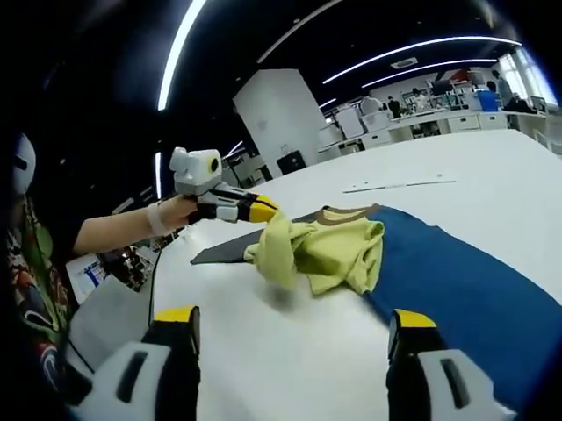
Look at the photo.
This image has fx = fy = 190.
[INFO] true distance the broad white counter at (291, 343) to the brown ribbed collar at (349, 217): 0.243 m
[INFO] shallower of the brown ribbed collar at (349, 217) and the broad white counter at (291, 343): the broad white counter
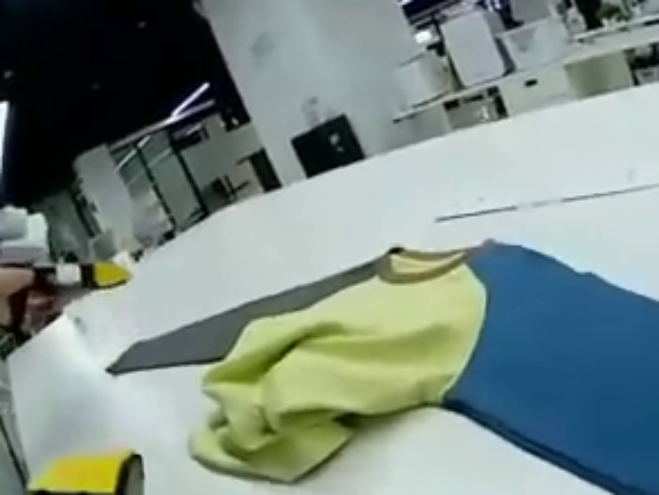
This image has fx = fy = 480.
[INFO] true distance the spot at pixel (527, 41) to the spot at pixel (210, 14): 2.449 m
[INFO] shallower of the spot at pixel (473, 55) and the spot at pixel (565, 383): the spot at pixel (565, 383)
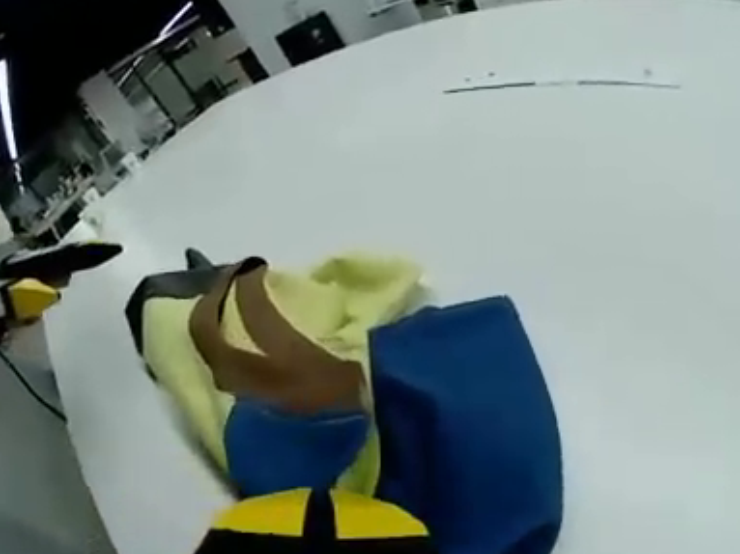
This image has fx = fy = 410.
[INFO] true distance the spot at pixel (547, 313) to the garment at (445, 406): 0.083 m
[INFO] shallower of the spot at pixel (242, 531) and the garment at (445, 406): the spot at pixel (242, 531)
